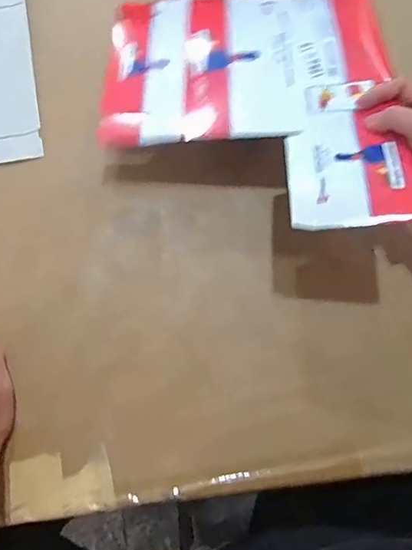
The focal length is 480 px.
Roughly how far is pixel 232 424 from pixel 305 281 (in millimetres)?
163

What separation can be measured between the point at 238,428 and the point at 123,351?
0.138m

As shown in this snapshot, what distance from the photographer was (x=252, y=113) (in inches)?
18.41

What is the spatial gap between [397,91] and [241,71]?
15.3 cm

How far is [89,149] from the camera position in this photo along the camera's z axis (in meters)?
0.521

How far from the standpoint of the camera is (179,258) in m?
0.514

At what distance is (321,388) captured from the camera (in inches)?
18.70

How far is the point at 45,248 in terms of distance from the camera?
505 millimetres

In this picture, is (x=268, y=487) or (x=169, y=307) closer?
(x=268, y=487)

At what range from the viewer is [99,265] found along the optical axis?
50.5cm

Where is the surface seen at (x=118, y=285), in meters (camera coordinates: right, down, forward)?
(-0.095, 0.011, 0.504)

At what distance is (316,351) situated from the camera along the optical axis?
0.481m

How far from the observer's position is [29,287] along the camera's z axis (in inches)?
19.46

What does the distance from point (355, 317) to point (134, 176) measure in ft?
0.893

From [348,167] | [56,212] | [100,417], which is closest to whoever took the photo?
[348,167]

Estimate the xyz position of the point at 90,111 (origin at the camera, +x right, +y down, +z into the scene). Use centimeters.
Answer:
(-13.4, -18.8, 52.8)

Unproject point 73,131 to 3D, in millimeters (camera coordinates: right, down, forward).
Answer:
(-152, -164, 524)

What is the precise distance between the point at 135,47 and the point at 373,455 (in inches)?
19.31

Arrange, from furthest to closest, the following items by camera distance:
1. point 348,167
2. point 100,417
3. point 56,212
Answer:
point 56,212 → point 100,417 → point 348,167

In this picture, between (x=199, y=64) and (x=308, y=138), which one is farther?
(x=199, y=64)

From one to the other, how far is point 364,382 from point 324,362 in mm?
39

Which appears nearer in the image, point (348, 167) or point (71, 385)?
point (348, 167)

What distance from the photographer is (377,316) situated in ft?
1.598
